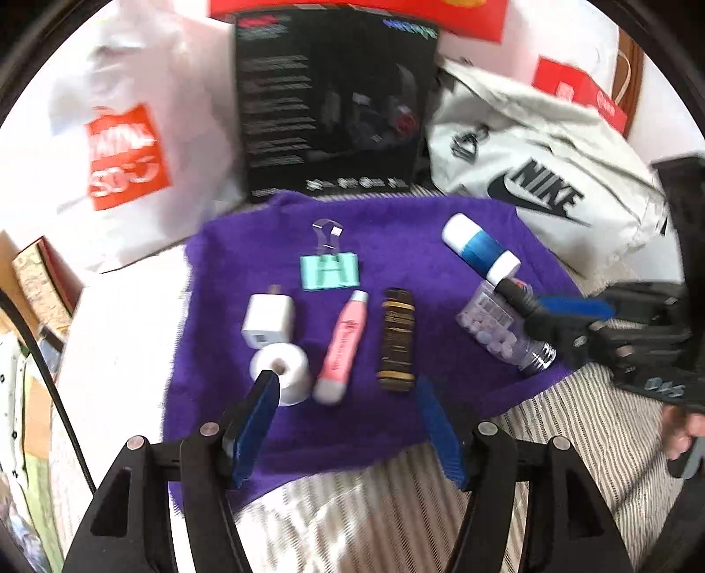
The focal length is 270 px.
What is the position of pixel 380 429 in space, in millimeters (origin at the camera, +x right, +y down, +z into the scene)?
(20, 75, 153)

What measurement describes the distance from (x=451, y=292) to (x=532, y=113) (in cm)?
25.6

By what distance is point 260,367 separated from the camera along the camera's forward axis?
5.71 inches

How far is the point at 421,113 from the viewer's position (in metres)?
0.242

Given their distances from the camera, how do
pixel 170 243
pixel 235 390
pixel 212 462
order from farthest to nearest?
pixel 170 243
pixel 235 390
pixel 212 462

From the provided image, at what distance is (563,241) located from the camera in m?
0.253

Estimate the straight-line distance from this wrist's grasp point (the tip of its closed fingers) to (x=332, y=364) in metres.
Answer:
0.038

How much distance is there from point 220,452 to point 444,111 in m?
0.363

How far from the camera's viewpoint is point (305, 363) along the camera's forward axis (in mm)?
149

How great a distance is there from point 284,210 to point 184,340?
14.3 cm

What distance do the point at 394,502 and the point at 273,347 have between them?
12.0 cm

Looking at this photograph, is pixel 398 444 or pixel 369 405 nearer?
pixel 398 444

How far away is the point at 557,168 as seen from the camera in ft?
0.704

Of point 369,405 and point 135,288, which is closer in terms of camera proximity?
point 369,405

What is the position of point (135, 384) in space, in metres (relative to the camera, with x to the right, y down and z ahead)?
(-0.170, 0.062, 0.160)

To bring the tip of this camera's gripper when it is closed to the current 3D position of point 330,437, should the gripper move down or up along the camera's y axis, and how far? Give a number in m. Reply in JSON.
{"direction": "down", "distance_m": 0.044}

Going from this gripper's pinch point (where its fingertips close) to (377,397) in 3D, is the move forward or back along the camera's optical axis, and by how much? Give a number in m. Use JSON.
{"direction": "forward", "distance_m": 0.037}

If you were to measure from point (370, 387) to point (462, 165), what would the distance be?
28.3 centimetres

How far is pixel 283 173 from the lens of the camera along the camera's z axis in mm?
274

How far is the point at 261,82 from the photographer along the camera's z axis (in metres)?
0.183

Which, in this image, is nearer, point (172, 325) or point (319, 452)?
point (319, 452)

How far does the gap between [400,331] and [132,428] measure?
21.7cm

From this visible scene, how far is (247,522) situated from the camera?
0.116m

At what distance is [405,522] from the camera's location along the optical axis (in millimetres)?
122

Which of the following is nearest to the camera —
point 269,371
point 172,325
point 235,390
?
point 269,371

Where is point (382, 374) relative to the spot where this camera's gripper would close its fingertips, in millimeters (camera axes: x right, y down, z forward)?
(22, 9, 37)

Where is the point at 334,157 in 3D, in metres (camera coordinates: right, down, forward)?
(-0.016, -0.168, 0.272)
